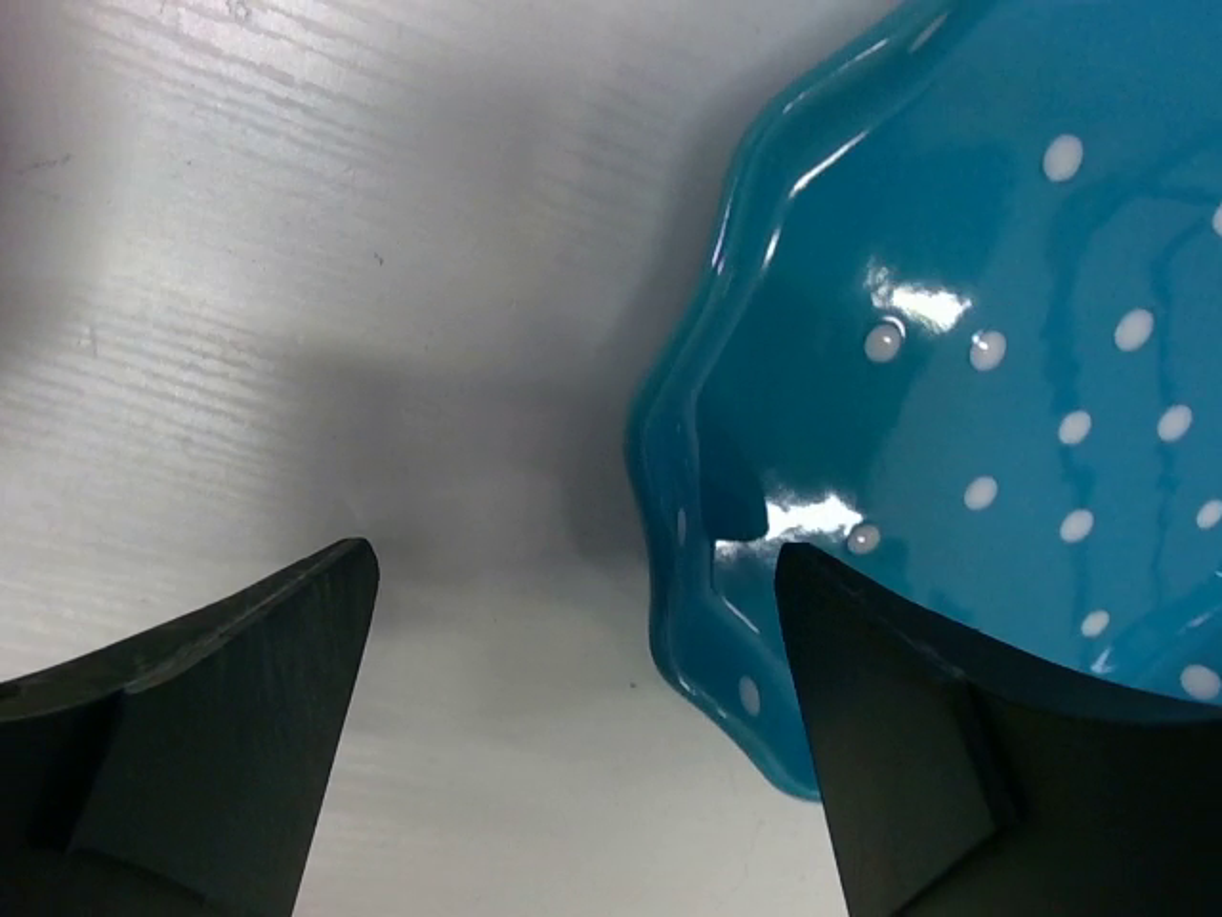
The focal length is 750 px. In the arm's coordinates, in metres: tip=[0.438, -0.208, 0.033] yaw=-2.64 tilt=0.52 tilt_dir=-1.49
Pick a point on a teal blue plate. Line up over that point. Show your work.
Teal blue plate: at (940, 371)
Spot straight below the gripper: (568, 538)
Error right in the picture: about 0.072 m
Error up in the picture: about 0.035 m
Picture right, in the arm's axes = (cos(yaw), sin(yaw)) = (cos(-2.64), sin(-2.64)) = (-0.877, -0.481)
Picture up, in the arm's axes = (-sin(yaw), cos(yaw)) = (0.481, -0.877)
Move = error right * picture right + error up * picture up = 0.072 * (-0.877, -0.481) + 0.035 * (0.481, -0.877) = (-0.046, -0.065) m
Goal = tip + move = (0.438, -0.208) + (-0.046, -0.065) = (0.392, -0.273) m
Length of the move = sqrt((-0.046)^2 + (-0.065)^2) = 0.080 m
Already lined up (within 0.02 m)? 0.080 >= 0.02, so no
